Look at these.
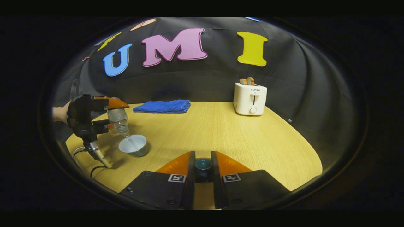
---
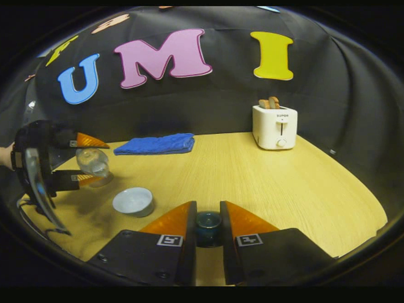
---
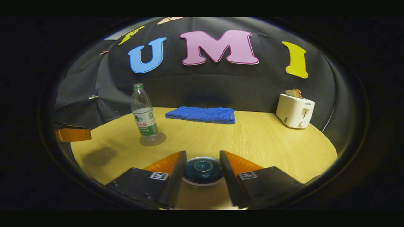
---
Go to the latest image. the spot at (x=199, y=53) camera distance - 40.8 cm
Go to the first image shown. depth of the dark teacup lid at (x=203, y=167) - 10.6 cm
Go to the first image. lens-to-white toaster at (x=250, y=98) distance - 38.2 cm
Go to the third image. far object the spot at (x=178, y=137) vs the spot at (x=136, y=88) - the spot at (x=178, y=137)
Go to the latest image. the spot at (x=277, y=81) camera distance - 39.0 cm
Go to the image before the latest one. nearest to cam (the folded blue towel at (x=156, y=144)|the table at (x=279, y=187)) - the table
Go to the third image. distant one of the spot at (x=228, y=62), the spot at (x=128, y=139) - the spot at (x=228, y=62)
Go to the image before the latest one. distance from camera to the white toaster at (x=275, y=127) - 40.5 cm
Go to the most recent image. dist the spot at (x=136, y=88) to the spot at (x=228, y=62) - 41.2 cm
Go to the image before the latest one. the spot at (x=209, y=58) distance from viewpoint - 43.4 cm
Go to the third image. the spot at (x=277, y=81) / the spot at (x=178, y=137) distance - 55.8 cm
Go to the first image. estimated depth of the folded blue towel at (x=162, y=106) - 53.9 cm
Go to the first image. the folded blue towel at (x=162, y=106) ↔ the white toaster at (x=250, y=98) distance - 45.3 cm
